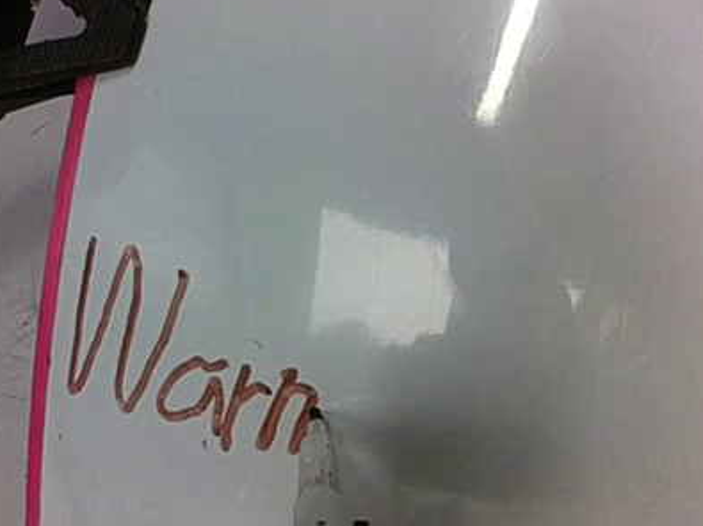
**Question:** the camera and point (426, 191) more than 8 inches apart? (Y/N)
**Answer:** N

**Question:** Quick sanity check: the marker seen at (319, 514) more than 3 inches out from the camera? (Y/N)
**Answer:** Y

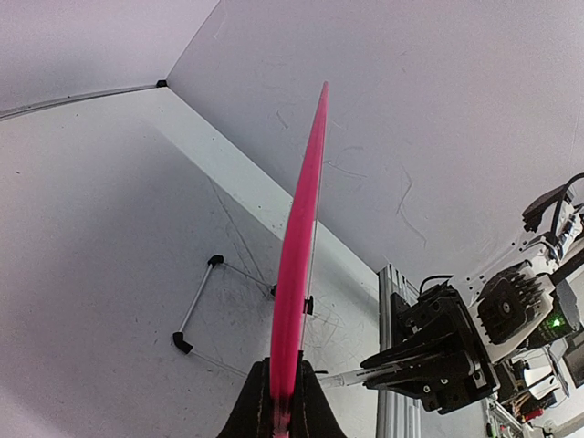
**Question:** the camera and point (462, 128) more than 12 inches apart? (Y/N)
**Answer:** Y

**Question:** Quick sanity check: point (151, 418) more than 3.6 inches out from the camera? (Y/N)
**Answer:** Y

